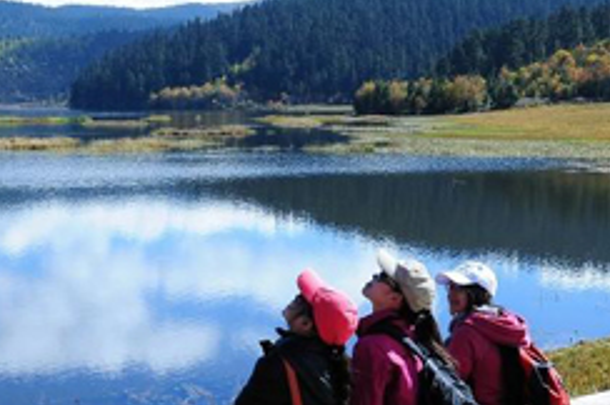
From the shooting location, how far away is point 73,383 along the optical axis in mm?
20649

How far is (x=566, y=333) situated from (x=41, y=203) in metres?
31.8

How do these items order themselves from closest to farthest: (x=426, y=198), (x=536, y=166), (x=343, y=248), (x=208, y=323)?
(x=208, y=323) → (x=343, y=248) → (x=426, y=198) → (x=536, y=166)

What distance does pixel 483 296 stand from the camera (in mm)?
9402

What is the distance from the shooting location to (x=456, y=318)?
9470mm

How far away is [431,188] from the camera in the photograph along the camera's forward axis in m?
61.7

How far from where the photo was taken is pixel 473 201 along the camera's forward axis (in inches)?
2195

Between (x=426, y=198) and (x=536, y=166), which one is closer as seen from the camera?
(x=426, y=198)

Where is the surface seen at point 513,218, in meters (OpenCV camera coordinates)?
(9.64, 0.68, 49.25)

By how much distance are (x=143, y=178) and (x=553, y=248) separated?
32.0 meters

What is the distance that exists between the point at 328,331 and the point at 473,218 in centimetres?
4251

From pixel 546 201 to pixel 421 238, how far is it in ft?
51.9

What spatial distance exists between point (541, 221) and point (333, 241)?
12.4m

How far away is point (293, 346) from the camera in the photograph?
7.27 m

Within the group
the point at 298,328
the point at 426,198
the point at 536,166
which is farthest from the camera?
the point at 536,166

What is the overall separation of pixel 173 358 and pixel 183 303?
5.91m

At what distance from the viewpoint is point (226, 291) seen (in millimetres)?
30694

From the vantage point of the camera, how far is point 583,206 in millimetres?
54084

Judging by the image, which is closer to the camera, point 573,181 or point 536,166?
point 573,181

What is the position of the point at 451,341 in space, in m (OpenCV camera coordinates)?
(1.27, 1.23, 9.35)

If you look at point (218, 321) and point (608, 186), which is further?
point (608, 186)

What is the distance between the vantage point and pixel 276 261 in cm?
3603

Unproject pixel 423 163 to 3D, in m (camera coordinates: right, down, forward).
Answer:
(9.10, -3.12, 80.53)
